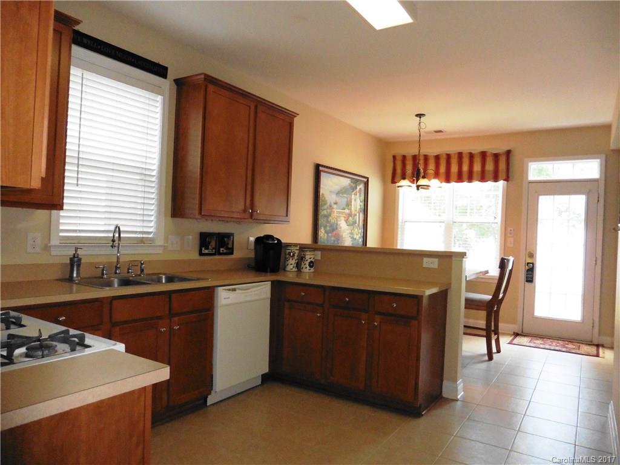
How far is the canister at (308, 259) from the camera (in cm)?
403.2
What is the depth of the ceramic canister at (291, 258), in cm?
403.7
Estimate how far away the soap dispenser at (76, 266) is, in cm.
269.2
